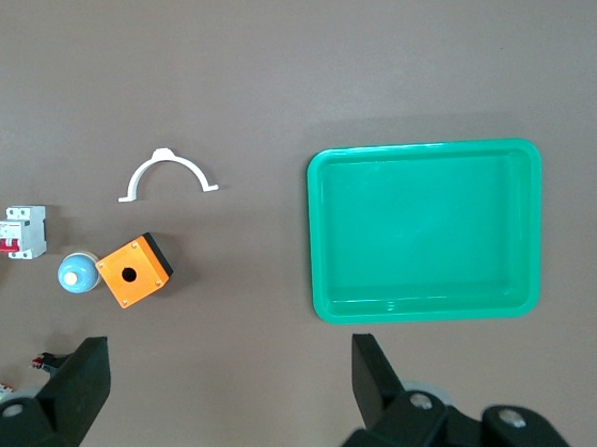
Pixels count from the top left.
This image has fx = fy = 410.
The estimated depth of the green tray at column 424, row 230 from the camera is 0.63 meters.
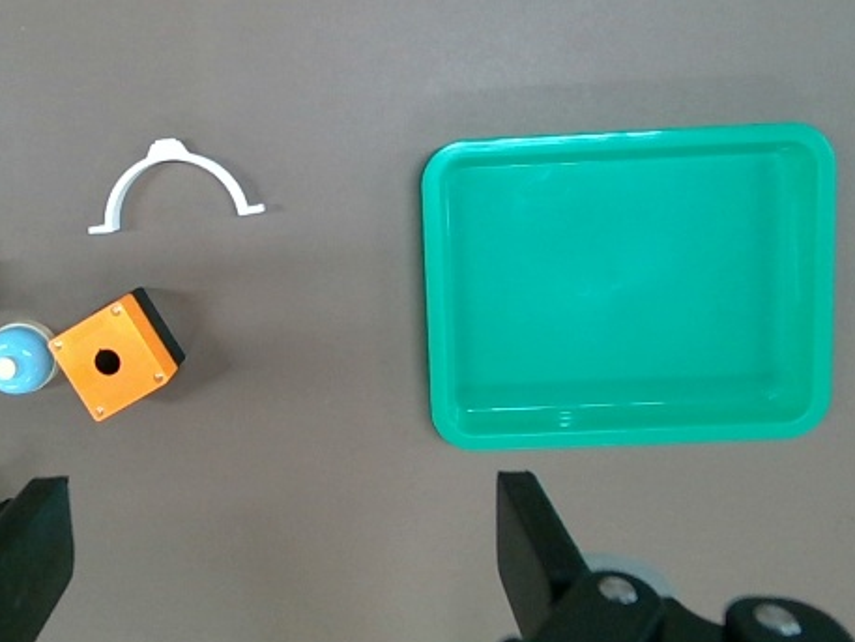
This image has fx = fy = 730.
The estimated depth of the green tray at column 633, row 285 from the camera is 0.62 meters.
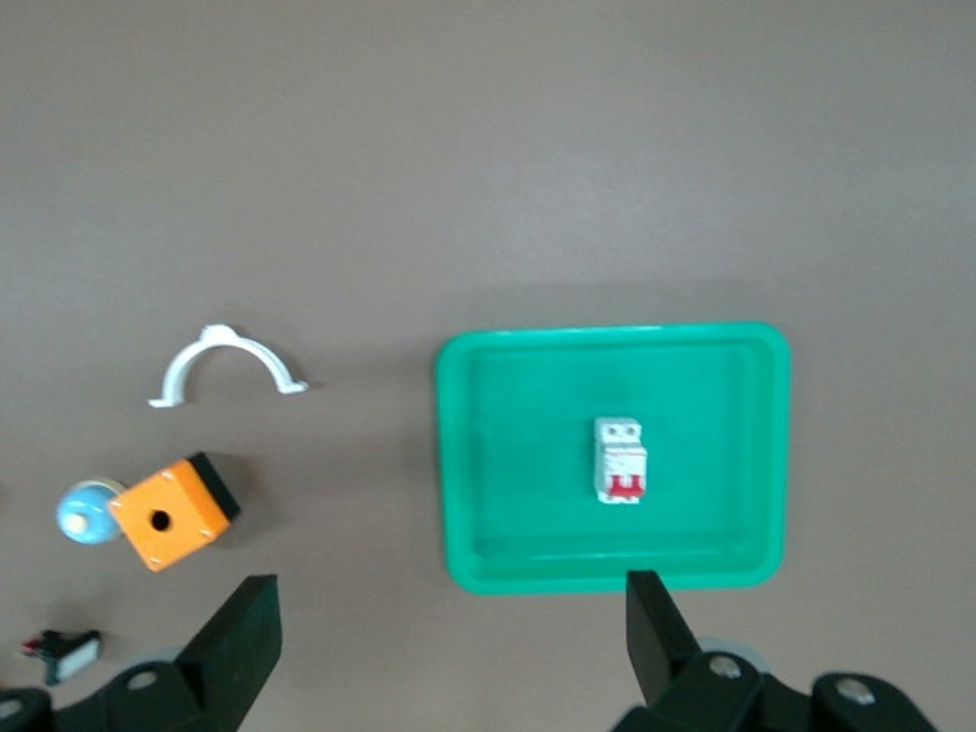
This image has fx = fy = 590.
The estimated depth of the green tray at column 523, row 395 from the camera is 0.59 meters.
